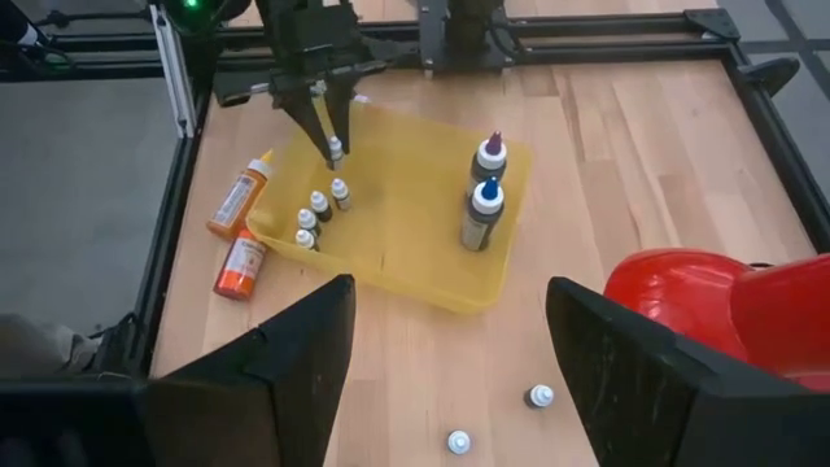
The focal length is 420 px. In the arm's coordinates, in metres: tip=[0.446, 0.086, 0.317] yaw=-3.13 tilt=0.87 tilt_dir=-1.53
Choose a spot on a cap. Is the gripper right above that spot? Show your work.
Cap: pixel (459, 439)
Going straight down, the gripper lands at: (436, 421)
Offset right in the picture ≈ 0.020 m
Offset up in the picture ≈ -0.015 m
Picture right, in the arm's axes = (cos(yaw), sin(yaw)) = (cos(-3.13), sin(-3.13)) = (-1.000, -0.012)
Picture up, in the arm's axes = (-sin(yaw), cos(yaw)) = (0.012, -1.000)
Move = offset right × picture right + offset up × picture up = 0.020 × (-1.000, -0.012) + (-0.015) × (0.012, -1.000) = (-0.020, 0.015) m
Target = tip + move = (0.446, 0.086) + (-0.020, 0.015) = (0.426, 0.101) m
Length of the move = √((-0.020)² + 0.015²) = 0.025 m
Lined up (within 0.02 m)? 0.025 ≥ 0.02, so no
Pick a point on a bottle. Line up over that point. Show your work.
Bottle: pixel (226, 225)
Going straight down, the gripper lands at: (436, 421)
Offset right in the picture ≈ -0.220 m
Offset up in the picture ≈ 0.188 m
Picture right, in the arm's axes = (cos(yaw), sin(yaw)) = (cos(-3.13), sin(-3.13)) = (-1.000, -0.012)
Picture up, in the arm's axes = (-sin(yaw), cos(yaw)) = (0.012, -1.000)
Move = offset right × picture right + offset up × picture up = -0.220 × (-1.000, -0.012) + 0.188 × (0.012, -1.000) = (0.222, -0.185) m
Target = tip + move = (0.446, 0.086) + (0.222, -0.185) = (0.668, -0.099) m
Length of the move = √(0.222² + (-0.185)²) = 0.289 m
Lined up already (within 0.02 m)? 0.289 ≥ 0.02, so no
